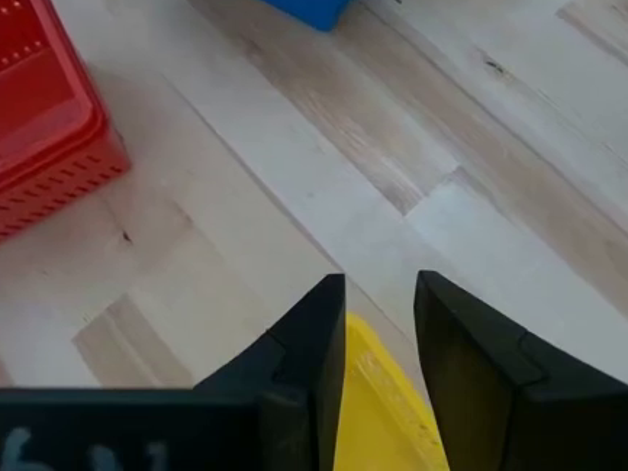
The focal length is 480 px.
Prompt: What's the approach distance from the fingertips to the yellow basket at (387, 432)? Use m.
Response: 0.081 metres

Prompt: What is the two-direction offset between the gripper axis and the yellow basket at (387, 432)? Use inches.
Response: Right 0.6 inches, down 4.9 inches

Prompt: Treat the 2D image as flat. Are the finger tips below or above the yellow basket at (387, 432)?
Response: Above

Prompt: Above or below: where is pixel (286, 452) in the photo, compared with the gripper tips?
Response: Below

